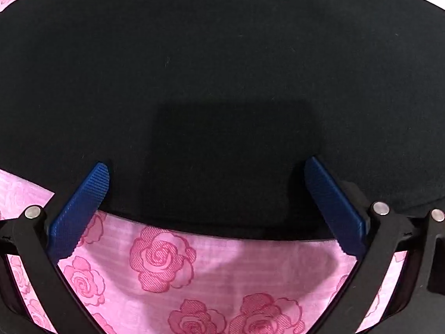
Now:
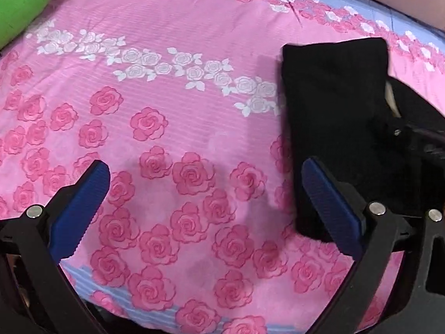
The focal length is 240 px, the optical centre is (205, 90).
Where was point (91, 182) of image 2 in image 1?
on the gripper
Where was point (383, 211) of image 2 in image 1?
on the gripper
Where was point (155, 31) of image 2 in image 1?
hidden
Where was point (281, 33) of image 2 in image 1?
out of view
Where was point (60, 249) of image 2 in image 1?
on the gripper
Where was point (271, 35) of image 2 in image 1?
hidden
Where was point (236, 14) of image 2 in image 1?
out of view
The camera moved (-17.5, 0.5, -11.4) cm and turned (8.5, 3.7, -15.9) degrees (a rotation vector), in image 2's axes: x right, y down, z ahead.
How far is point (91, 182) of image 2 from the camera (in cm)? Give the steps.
Match in image 1: it moves with the camera, so can't triangulate
Estimated depth ≈ 9.2 cm
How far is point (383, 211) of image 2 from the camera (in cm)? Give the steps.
Match in image 1: it moves with the camera, so can't triangulate
Estimated depth ≈ 6.0 cm
